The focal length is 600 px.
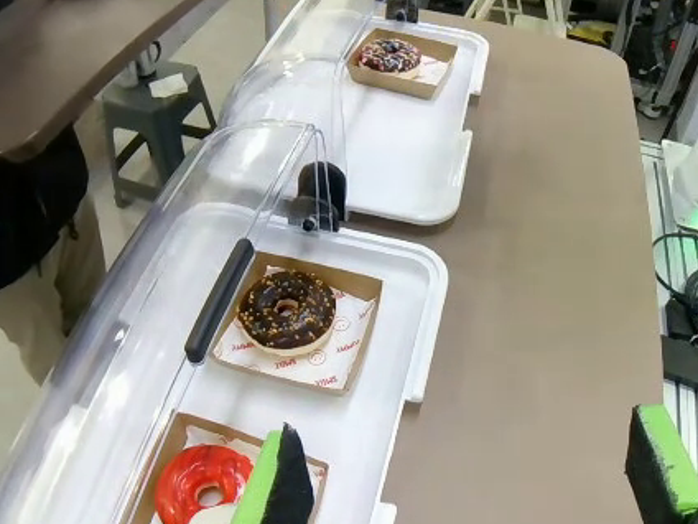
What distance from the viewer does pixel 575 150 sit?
2.571 ft

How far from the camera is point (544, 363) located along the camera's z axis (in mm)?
571

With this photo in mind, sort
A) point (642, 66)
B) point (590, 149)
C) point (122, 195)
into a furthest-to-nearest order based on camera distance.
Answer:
1. point (642, 66)
2. point (122, 195)
3. point (590, 149)

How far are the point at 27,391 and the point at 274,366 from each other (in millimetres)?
1305

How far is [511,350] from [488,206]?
0.202 meters

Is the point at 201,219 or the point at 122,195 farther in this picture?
the point at 122,195

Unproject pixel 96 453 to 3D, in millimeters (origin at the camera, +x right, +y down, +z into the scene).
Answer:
(-174, 129, 369)

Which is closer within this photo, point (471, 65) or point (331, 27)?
point (331, 27)

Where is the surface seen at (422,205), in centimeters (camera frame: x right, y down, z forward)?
(8.6, -6.7, 69.8)

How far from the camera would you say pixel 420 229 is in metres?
0.681

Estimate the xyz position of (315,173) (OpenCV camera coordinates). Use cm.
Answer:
(-3.7, -9.4, 63.6)

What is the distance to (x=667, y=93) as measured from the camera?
221.7 cm

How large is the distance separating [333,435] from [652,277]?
41.6cm

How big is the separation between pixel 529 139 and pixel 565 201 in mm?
127

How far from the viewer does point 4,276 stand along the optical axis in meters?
0.744

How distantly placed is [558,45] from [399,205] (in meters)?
0.531

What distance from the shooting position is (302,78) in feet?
1.901

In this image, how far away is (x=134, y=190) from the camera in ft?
6.377

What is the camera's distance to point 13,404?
147.7 cm

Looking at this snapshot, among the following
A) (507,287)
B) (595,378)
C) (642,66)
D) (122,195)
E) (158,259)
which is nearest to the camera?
(158,259)

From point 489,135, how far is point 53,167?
24.32 inches

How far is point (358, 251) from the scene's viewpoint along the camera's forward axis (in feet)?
2.080
